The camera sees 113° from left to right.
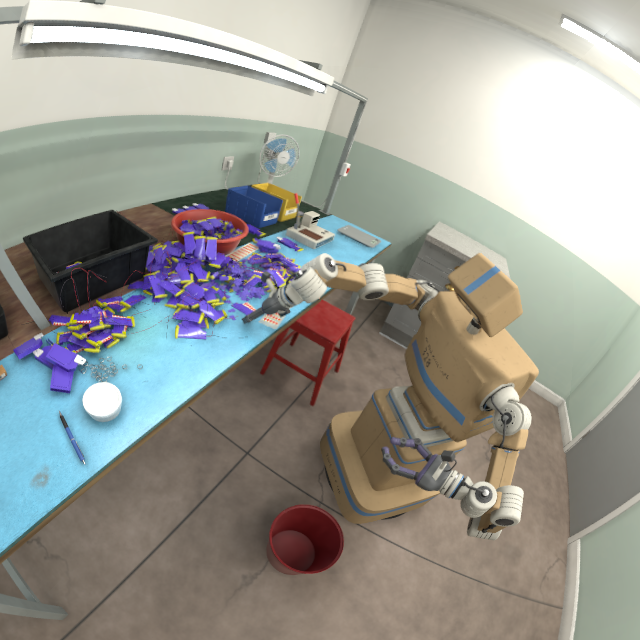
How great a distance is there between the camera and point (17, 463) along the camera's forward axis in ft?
1.224

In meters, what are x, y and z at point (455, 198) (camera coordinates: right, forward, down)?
(1.025, 2.183, -0.919)

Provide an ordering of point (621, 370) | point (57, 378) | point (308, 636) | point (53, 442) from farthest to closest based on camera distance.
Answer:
1. point (621, 370)
2. point (308, 636)
3. point (57, 378)
4. point (53, 442)

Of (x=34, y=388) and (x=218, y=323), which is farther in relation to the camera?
(x=218, y=323)

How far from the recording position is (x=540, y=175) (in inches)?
70.36

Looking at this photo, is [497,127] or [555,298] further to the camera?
[555,298]

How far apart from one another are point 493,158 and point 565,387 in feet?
6.722

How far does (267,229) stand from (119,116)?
2.839 ft

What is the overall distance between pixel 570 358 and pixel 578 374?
19.6cm

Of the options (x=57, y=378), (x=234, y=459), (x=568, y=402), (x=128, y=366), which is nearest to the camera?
(x=57, y=378)

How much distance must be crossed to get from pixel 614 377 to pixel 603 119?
75.51 inches

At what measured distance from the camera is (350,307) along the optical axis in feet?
6.787

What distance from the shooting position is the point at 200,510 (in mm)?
1081

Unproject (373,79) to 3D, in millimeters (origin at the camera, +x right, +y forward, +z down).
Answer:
(421, 2032, -1891)

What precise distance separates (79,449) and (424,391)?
0.978 metres

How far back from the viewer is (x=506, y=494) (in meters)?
0.528

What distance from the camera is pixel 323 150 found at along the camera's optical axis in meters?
2.498

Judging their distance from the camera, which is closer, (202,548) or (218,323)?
(218,323)

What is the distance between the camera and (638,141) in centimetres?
124.2

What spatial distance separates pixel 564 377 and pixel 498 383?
227.0 cm

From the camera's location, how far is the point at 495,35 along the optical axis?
1.441 meters

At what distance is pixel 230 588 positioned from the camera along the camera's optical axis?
0.865m

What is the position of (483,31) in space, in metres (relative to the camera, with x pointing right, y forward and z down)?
(1.190, 1.466, -2.100)
